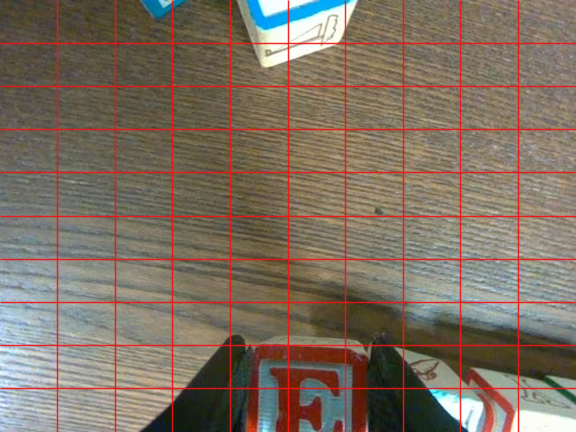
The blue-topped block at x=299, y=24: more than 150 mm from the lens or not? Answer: No
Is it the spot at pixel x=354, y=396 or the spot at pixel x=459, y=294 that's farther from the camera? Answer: The spot at pixel x=459, y=294
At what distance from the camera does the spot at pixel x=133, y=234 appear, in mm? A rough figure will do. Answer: About 138 mm
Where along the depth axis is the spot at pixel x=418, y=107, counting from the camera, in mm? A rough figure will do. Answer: About 138 mm
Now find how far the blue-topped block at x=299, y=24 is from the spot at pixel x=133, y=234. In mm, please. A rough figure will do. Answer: About 88 mm
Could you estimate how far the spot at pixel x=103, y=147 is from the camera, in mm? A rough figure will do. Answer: About 136 mm
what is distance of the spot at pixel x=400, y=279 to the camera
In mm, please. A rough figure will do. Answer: About 142 mm
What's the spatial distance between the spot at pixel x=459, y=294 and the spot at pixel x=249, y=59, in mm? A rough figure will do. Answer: About 114 mm
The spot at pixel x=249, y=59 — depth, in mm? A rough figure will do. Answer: About 135 mm
